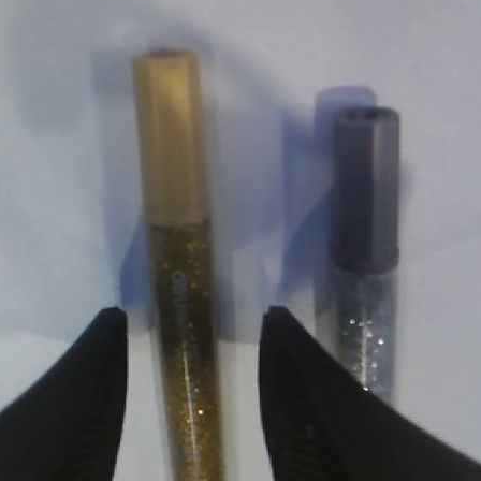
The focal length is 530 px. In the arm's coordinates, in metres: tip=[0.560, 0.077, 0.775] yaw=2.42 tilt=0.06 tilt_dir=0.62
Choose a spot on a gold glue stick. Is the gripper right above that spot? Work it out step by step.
Gold glue stick: at (179, 287)
Where the gripper would land: (195, 344)
Error right in the image ≈ -0.004 m
Error up in the image ≈ 0.018 m
Image right, in the arm's axes = (cos(yaw), sin(yaw)) = (cos(2.42), sin(2.42)) = (-0.751, 0.661)
Image up, in the arm's axes = (-sin(yaw), cos(yaw)) = (-0.661, -0.751)
Move = error right · image right + error up · image up = -0.004 · (-0.751, 0.661) + 0.018 · (-0.661, -0.751) = (-0.009, -0.016) m
New position = tip + move = (0.560, 0.077) + (-0.009, -0.016) = (0.551, 0.061) m
Length of the move = √((-0.009)² + (-0.016)²) = 0.018 m
Lined up (within 0.02 m)? 0.018 < 0.02, so yes
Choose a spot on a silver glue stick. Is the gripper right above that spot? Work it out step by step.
Silver glue stick: at (365, 235)
Where the gripper would land: (195, 344)
Error right in the image ≈ 0.034 m
Error up in the image ≈ 0.030 m
Image right, in the arm's axes = (cos(yaw), sin(yaw)) = (cos(2.42), sin(2.42)) = (-0.751, 0.661)
Image up, in the arm's axes = (-sin(yaw), cos(yaw)) = (-0.661, -0.751)
Move = error right · image right + error up · image up = 0.034 · (-0.751, 0.661) + 0.030 · (-0.661, -0.751) = (-0.045, 0.000) m
New position = tip + move = (0.560, 0.077) + (-0.045, 0.000) = (0.515, 0.077) m
Length of the move = √((-0.045)² + 0.000²) = 0.045 m
Lined up (within 0.02 m)? 0.045 ≥ 0.02, so no
